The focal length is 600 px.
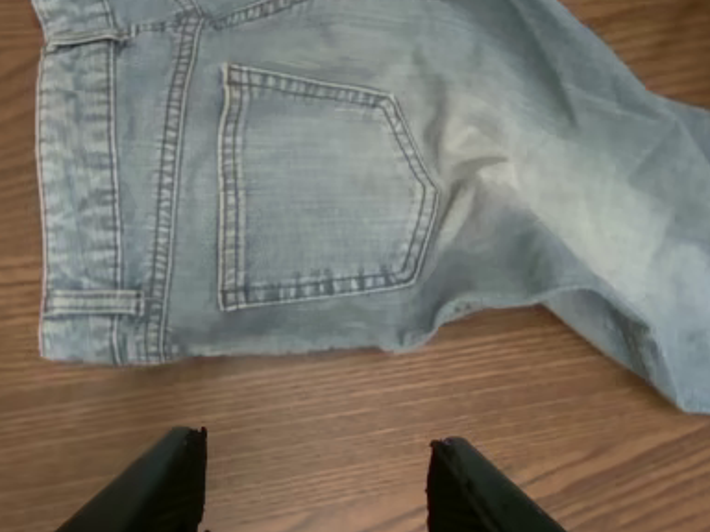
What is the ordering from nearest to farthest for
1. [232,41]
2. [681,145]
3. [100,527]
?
[100,527], [232,41], [681,145]

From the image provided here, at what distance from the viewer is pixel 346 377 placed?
34.9cm

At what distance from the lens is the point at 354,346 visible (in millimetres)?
352

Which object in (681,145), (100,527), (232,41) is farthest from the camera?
(681,145)

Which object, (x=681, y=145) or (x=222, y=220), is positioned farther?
(x=681, y=145)

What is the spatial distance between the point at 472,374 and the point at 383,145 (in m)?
0.149

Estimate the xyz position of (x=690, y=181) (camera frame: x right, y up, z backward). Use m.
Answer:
(0.222, 0.056, -0.408)

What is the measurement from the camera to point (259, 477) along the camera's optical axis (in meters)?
0.333

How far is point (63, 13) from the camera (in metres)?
0.335

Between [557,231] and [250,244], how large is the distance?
0.633 ft

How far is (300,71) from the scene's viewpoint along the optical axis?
363 mm

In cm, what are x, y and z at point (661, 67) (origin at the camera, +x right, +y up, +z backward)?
(21.0, 13.7, -41.9)

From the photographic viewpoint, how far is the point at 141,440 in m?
0.321

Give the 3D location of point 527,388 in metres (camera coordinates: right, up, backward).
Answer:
(0.104, -0.074, -0.373)

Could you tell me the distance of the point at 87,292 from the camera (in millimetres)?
322

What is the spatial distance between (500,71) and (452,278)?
140 mm

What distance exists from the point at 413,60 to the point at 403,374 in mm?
196

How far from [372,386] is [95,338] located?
158mm

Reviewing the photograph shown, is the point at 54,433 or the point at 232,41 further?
the point at 232,41

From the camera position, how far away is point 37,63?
32.9cm

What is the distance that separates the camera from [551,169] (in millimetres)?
391

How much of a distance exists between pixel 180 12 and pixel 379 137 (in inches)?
5.60

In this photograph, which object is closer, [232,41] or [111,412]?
[111,412]
